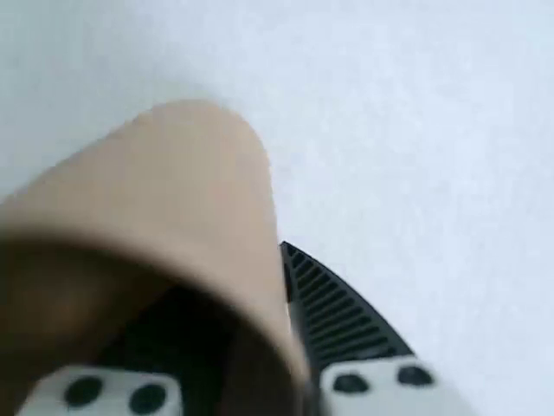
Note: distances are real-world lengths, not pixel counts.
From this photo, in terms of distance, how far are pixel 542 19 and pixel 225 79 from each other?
13.0cm

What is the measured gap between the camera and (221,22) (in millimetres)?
150

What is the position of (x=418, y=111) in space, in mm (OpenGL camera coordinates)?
(58, 36, -158)

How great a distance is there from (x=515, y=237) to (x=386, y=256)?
5.5 cm

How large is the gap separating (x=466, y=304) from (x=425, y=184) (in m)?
0.055

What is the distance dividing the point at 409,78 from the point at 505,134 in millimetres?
46

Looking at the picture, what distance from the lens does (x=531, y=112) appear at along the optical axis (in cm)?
16.1

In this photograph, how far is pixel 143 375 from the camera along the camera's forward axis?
7.5 cm

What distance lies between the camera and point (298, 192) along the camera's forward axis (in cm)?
15.8

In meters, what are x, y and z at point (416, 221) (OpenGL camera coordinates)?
(0.059, -0.008, -0.162)

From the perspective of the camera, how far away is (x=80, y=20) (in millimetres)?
147

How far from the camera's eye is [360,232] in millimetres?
161

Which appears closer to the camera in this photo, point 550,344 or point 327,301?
point 327,301

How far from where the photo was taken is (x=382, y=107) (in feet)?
0.514

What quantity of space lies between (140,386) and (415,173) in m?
0.128

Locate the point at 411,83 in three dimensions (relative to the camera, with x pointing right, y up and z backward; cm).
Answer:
(5.5, 4.7, -15.6)

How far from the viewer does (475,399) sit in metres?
0.173

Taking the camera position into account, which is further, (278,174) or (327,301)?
(278,174)

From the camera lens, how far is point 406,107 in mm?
157

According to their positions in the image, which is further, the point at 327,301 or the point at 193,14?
the point at 193,14

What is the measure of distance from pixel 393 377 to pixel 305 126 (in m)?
0.102
